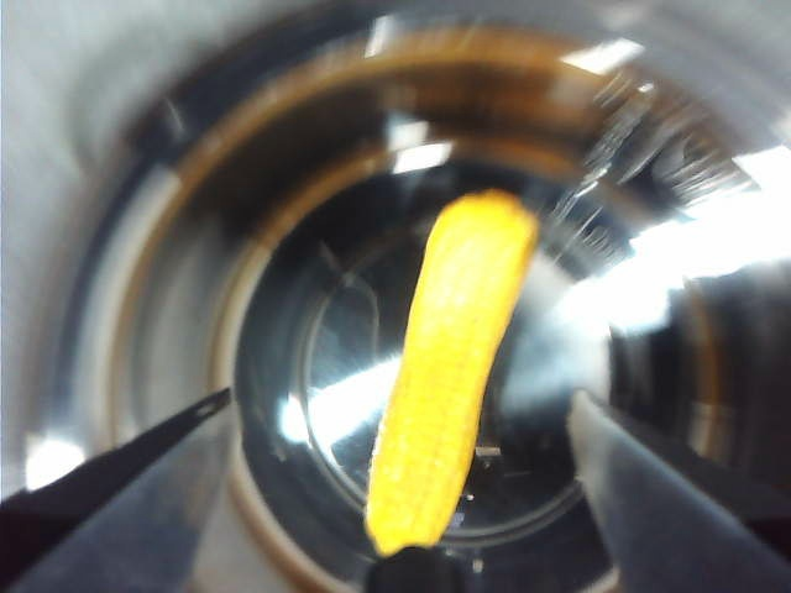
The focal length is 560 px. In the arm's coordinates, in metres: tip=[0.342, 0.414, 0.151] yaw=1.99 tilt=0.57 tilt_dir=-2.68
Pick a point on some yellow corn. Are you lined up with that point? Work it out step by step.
Yellow corn: at (456, 372)
Going straight down, the gripper lands at: (406, 403)
Error right in the image: about 0.016 m
Error up in the image: about 0.011 m
Image right, in the arm's axes = (cos(yaw), sin(yaw)) = (cos(1.99), sin(1.99)) = (-0.407, 0.913)
Image up, in the arm's axes = (-sin(yaw), cos(yaw)) = (-0.913, -0.407)
Move = error right * image right + error up * image up = 0.016 * (-0.407, 0.913) + 0.011 * (-0.913, -0.407) = (-0.017, 0.010) m
Goal = tip + move = (0.342, 0.414) + (-0.017, 0.010) = (0.325, 0.424) m
Distance to move = sqrt((-0.017)^2 + 0.010^2) = 0.01972 m
Lined up (within 0.02 m)? 0.01972 < 0.02, so yes
